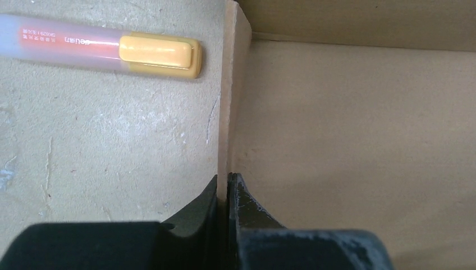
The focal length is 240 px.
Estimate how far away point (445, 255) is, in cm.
19.5
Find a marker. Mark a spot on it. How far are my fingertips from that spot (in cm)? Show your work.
Where the fingertips would meet: pixel (228, 176), depth ~ 14.8 cm
Marker: pixel (39, 39), depth ~ 13.5 cm
Forward = object depth - fingertip depth = 13.5 - 14.8 = -1.3 cm
Right of the fingertips ~ -10.7 cm
Down from the fingertips ~ -7.9 cm
Total distance = sqrt(forward**2 + right**2 + down**2) = sqrt((-1.3)**2 + (-10.7)**2 + (-7.9)**2) = 13.4 cm
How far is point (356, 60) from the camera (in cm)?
16.6
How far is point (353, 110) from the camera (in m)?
0.173
